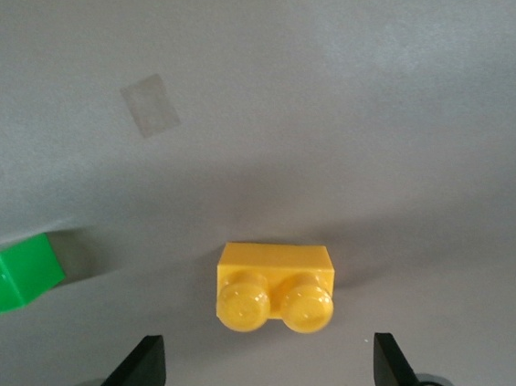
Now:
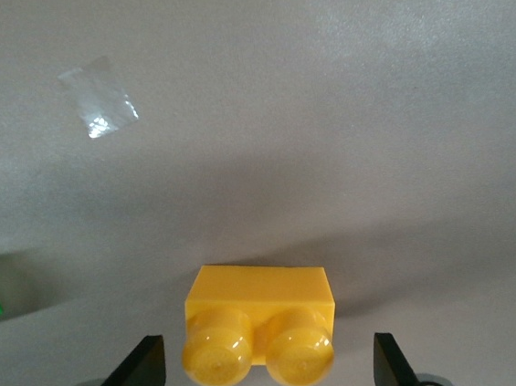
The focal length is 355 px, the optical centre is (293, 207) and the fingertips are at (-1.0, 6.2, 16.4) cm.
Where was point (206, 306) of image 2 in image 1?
[233, 269]
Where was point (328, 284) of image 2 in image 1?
[329, 257]
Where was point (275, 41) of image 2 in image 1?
[290, 64]
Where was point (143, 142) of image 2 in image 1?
[184, 141]
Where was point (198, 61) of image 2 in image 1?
[229, 79]
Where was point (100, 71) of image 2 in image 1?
[152, 85]
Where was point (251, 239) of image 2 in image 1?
[267, 222]
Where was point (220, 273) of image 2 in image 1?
[242, 247]
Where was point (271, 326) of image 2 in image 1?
[283, 286]
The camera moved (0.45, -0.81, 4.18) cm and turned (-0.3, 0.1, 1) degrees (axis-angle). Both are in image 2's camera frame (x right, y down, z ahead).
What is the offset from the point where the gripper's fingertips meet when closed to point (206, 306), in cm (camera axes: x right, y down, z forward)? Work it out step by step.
Match in image 1: (233, 269)
Lens distortion: small
Without the rotation = (233, 269) rotated by (0.3, -0.1, -1) degrees = (233, 268)
Shift in y = 268 - 306 = -38 px
Pixels from centre = 268 - 207 = 61 px
Depth = (focal length · move down - pixels from centre · move ahead) / shift = (355 · (-0.81) - 61 · 4.18) / (-38) = (-287.55 - 254.98) / (-38) = -542.53 / (-38) = 14.3 cm
Right of the camera = (x - centre x) · depth / focal length = (206 - 293) · 14.3 / 355 = -3.5 cm
Down from the camera = (y - centre y) · depth / focal length = (306 - 207) · 14.3 / 355 = 4.0 cm
Offset = (right, down, depth) - fingertips = (-3.5, 4.0, 14.3) - (-1.0, 6.2, 16.4) = (-2.5, -2.2, -2.1) cm
Between the fingers? no
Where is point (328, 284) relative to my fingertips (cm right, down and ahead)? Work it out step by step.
Match in image 1: (329, 257)
Lens distortion: small
Without the rotation = (329, 257) rotated by (0.3, -0.1, -1) degrees = (329, 254)
Shift in y = 254 - 284 = -30 px
Pixels from centre = 254 - 207 = 47 px
Depth = (focal length · move down - pixels from centre · move ahead) / shift = (355 · (-0.81) - 47 · 4.18) / (-30) = (-287.55 - 196.46) / (-30) = -484.01 / (-30) = 16.1 cm
Right of the camera = (x - centre x) · depth / focal length = (328 - 293) · 16.1 / 355 = 1.6 cm
Down from the camera = (y - centre y) · depth / focal length = (284 - 207) · 16.1 / 355 = 3.5 cm
Offset = (right, down, depth) - fingertips = (1.6, 3.5, 16.1) - (-1.0, 6.2, 16.4) = (2.6, -2.7, -0.3) cm
Between the fingers? no
